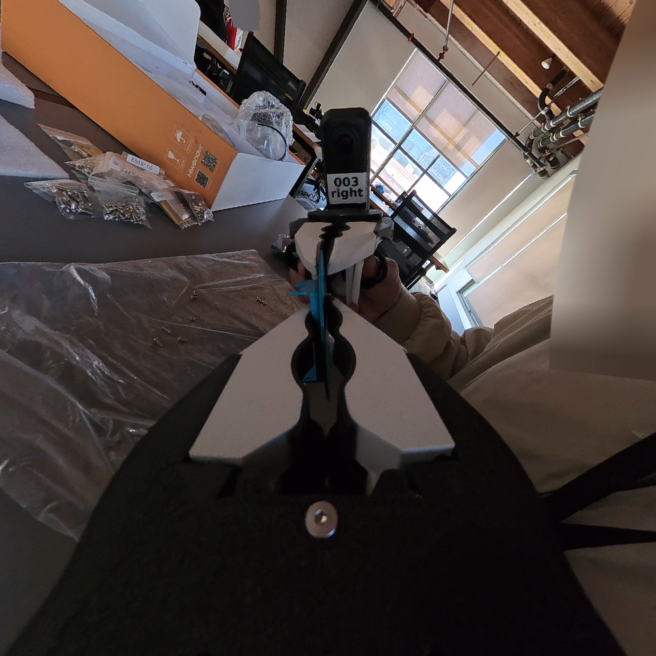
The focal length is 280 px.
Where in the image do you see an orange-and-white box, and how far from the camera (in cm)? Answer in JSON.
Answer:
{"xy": [124, 99], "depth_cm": 32.1}

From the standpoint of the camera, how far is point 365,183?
0.27 meters

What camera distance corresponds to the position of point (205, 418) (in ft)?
0.24

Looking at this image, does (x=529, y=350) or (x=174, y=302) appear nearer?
(x=174, y=302)

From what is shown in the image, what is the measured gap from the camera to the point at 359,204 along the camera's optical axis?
0.933 ft

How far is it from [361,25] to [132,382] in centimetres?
718.2

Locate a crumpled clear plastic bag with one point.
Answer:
[106, 337]

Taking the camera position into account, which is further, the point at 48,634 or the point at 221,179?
the point at 221,179

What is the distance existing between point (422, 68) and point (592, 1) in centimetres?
258.0

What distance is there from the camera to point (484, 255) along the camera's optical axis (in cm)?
478.3

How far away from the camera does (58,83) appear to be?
326mm

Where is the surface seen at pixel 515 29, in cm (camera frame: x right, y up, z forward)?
(262.7, 418.8, 385.8)

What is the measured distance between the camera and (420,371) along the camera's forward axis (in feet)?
0.29

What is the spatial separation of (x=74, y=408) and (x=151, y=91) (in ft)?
1.18

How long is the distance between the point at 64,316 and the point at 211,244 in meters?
0.18

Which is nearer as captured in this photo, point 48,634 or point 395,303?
point 48,634

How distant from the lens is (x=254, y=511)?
51mm

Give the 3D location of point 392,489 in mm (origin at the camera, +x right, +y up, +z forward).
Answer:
(13, -34, 57)

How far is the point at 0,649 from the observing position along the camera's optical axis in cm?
9.0
